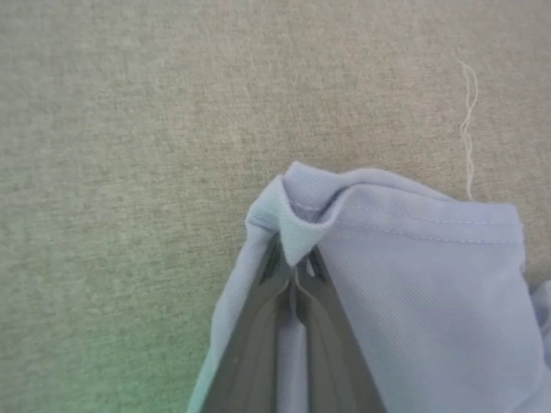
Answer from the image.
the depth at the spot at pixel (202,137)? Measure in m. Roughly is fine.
0.11m
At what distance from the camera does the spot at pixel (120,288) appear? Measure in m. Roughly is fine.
0.10m
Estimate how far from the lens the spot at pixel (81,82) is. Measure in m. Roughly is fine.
0.11m
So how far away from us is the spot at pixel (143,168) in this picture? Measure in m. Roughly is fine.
0.11m
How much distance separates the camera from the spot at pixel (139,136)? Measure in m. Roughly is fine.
0.11m
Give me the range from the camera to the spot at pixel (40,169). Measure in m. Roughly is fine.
0.10m
